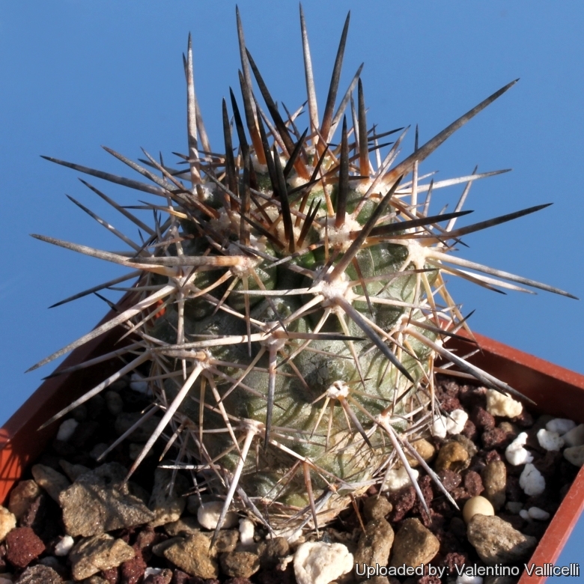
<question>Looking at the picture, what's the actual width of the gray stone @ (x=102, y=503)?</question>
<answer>0.011 m</answer>
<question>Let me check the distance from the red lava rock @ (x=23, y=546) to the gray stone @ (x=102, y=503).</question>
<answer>0.012 m</answer>
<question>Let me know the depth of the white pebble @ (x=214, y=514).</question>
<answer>0.136 m</answer>
